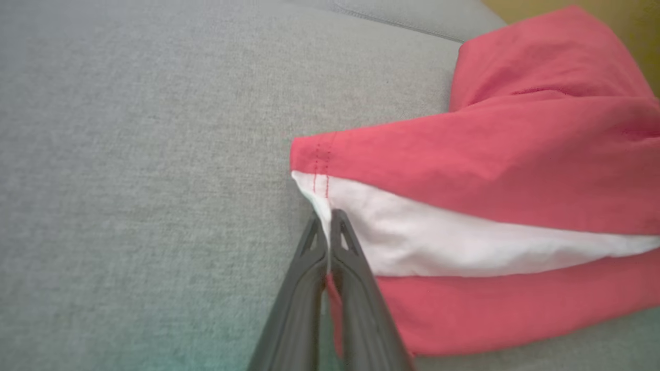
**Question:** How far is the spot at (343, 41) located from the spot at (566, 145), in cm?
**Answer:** about 18.6 centimetres

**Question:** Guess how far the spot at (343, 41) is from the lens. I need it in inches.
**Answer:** about 9.2 inches

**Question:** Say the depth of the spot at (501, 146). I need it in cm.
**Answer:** about 12.4 centimetres

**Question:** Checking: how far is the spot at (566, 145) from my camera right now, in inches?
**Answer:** about 4.9 inches

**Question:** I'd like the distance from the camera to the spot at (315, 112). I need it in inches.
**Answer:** about 6.2 inches

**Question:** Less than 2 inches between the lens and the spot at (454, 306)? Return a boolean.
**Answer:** false

